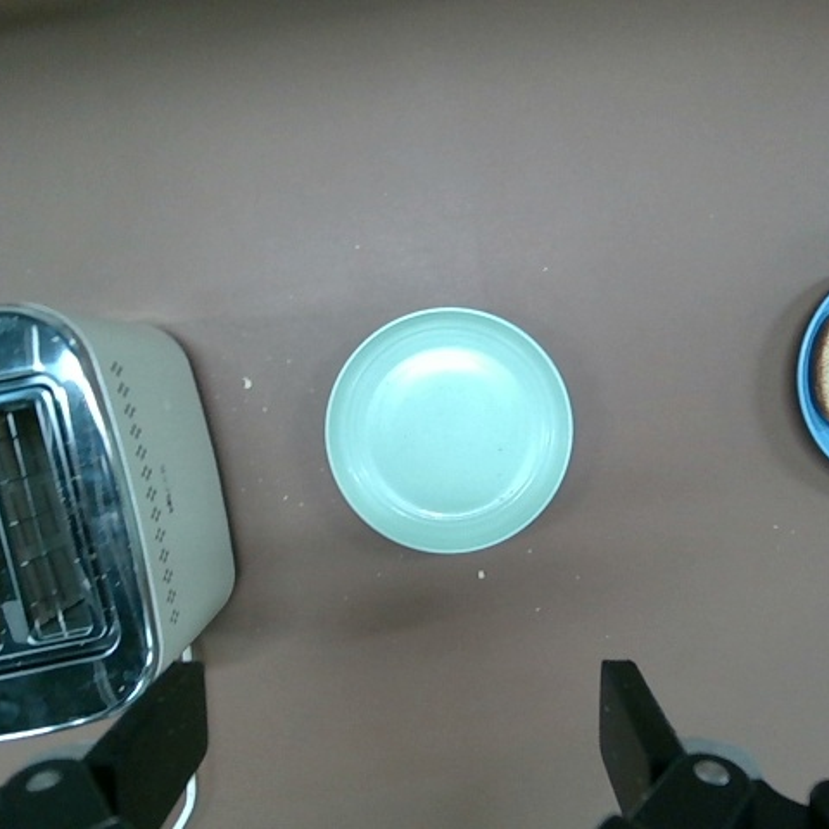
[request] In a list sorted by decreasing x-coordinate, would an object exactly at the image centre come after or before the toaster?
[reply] before
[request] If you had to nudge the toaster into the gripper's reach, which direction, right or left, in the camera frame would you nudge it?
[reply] right
